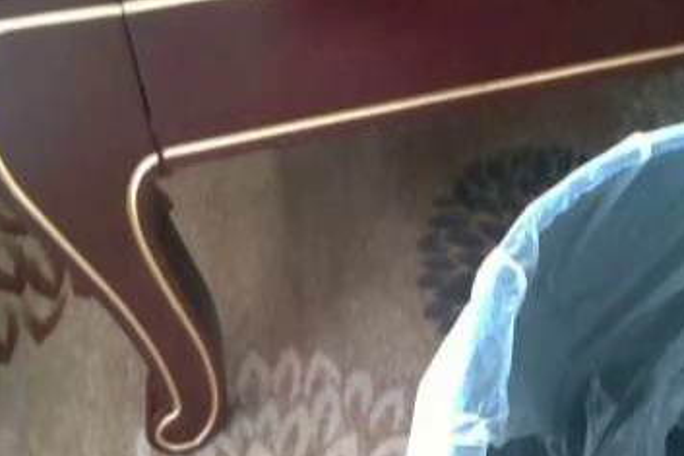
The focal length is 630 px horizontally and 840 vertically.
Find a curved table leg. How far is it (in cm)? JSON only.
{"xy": [47, 90], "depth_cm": 41.5}
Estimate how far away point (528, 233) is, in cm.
17.7
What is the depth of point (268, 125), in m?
0.474
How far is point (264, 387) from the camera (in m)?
0.745
